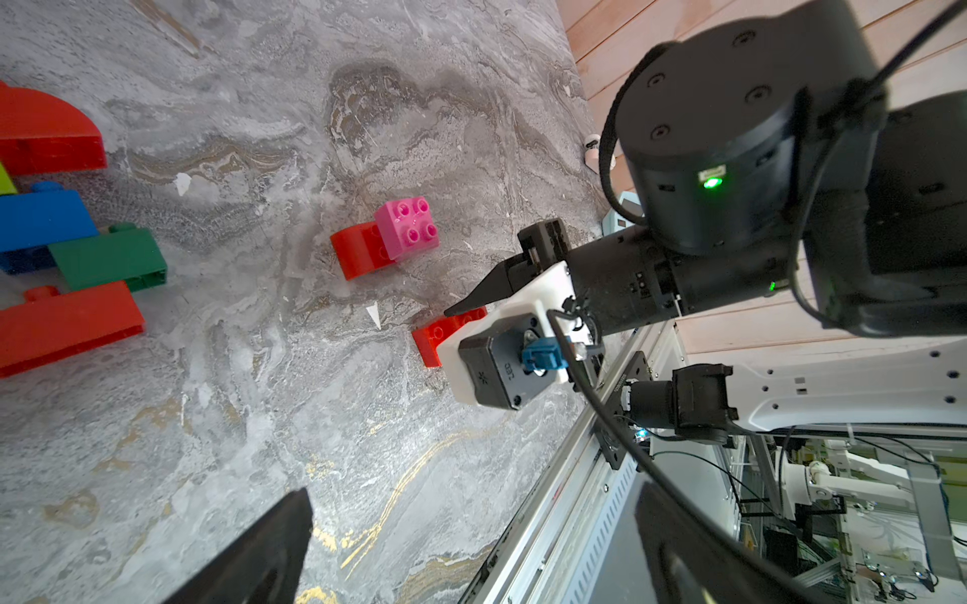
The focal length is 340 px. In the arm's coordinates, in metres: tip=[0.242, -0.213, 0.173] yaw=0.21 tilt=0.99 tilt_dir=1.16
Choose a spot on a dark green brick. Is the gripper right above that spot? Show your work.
Dark green brick: at (122, 254)
Going straight down, the gripper lands at: (302, 453)
Offset right in the image ~ -0.093 m
Offset up in the image ~ 0.085 m
Image right, in the arm's axes = (cos(yaw), sin(yaw)) = (cos(0.21), sin(0.21)) = (0.978, 0.208)
Image up, in the arm's axes = (-sin(yaw), cos(yaw)) = (-0.208, 0.978)
Move = offset right * image right + offset up * image up = -0.093 * (0.978, 0.208) + 0.085 * (-0.208, 0.978) = (-0.109, 0.064) m
New position = tip + move = (0.242, -0.213) + (-0.109, 0.064) = (0.133, -0.149) m
Distance to move = sqrt((-0.109)**2 + 0.064**2) = 0.126 m
Lined up (within 0.02 m)? 0.126 >= 0.02, so no
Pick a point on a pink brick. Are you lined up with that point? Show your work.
Pink brick: at (404, 219)
Going straight down, the gripper lands at: (302, 453)
Offset right in the image ~ 0.028 m
Offset up in the image ~ 0.135 m
Image right, in the arm's axes = (cos(yaw), sin(yaw)) = (cos(0.21), sin(0.21)) = (0.978, 0.208)
Image up, in the arm's axes = (-sin(yaw), cos(yaw)) = (-0.208, 0.978)
Move = offset right * image right + offset up * image up = 0.028 * (0.978, 0.208) + 0.135 * (-0.208, 0.978) = (-0.001, 0.138) m
New position = tip + move = (0.242, -0.213) + (-0.001, 0.138) = (0.241, -0.075) m
Distance to move = sqrt((-0.001)**2 + 0.138**2) = 0.138 m
Lined up (within 0.02 m)? 0.138 >= 0.02, so no
